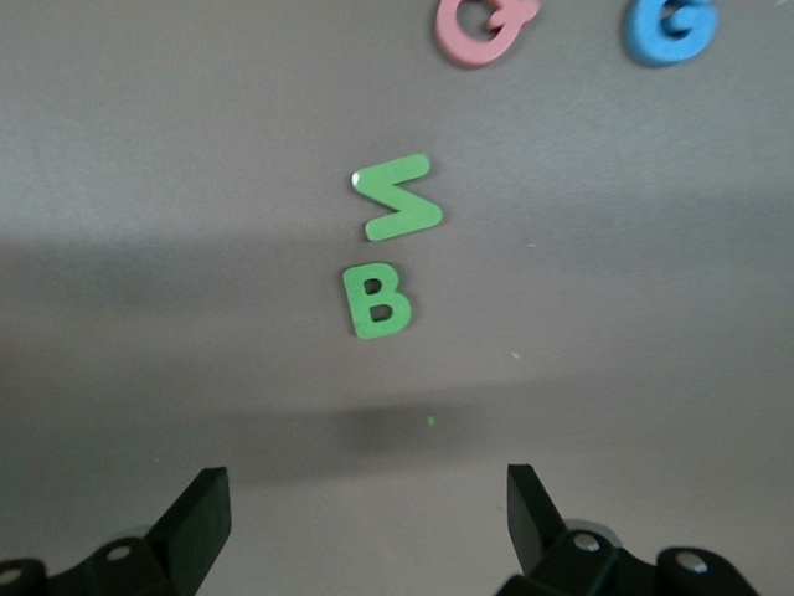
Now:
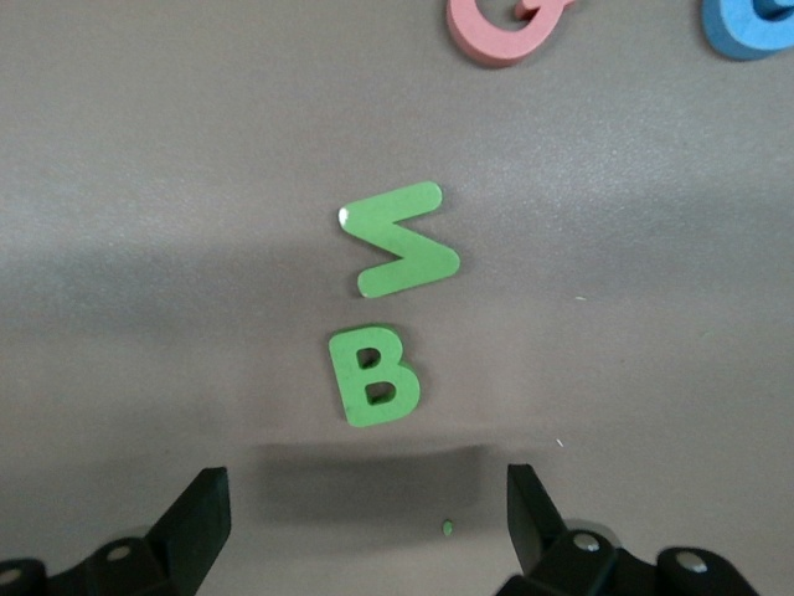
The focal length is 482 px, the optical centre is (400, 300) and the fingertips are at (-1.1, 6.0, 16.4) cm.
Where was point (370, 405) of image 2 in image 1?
[373, 322]
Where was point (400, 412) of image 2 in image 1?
[396, 328]
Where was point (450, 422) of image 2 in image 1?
[434, 340]
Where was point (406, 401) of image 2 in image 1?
[400, 320]
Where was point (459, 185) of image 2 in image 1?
[442, 157]
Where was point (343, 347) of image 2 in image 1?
[353, 277]
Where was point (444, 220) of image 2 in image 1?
[431, 184]
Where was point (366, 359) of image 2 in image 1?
[370, 288]
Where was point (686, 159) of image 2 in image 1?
[613, 141]
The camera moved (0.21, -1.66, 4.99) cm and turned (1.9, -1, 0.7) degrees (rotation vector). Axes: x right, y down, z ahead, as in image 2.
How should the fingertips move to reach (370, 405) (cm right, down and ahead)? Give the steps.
Match in image 1: (373, 322)
Lens distortion: small
Corrected for the turn = (373, 322) rotated by (-1.9, 1, -0.7) degrees = (382, 338)
Shift in y = 338 - 405 = -67 px
Pixels from centre = 338 - 300 = 38 px
Depth = (focal length × move down - pixels from centre × move ahead) / shift = (482 × (-1.66) - 38 × 4.99) / (-67) = (-800.12 - 189.62) / (-67) = -989.74 / (-67) = 14.8 cm
Right of the camera = (x - centre x) × depth / focal length = (370 - 400) × 14.8 / 482 = -0.9 cm
Down from the camera = (y - centre y) × depth / focal length = (405 - 300) × 14.8 / 482 = 3.2 cm
Offset = (right, down, depth) - fingertips = (-0.9, 3.2, 14.8) - (-1.1, 6.0, 16.4) = (0.2, -2.8, -1.6) cm
Between the fingers? no
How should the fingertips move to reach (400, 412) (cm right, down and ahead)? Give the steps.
Match in image 1: (396, 328)
Lens distortion: small
Corrected for the turn = (396, 328) rotated by (-1.9, 1, -0.7) degrees = (405, 344)
Shift in y = 344 - 412 = -68 px
Pixels from centre = 344 - 300 = 44 px
Depth = (focal length × move down - pixels from centre × move ahead) / shift = (482 × (-1.66) - 44 × 4.99) / (-68) = (-800.12 - 219.56) / (-68) = -1019.68 / (-68) = 15.0 cm
Right of the camera = (x - centre x) × depth / focal length = (400 - 400) × 15.0 / 482 = 0.0 cm
Down from the camera = (y - centre y) × depth / focal length = (412 - 300) × 15.0 / 482 = 3.5 cm
Offset = (right, down, depth) - fingertips = (0.0, 3.5, 15.0) - (-1.1, 6.0, 16.4) = (1.1, -2.5, -1.4) cm
Between the fingers? no
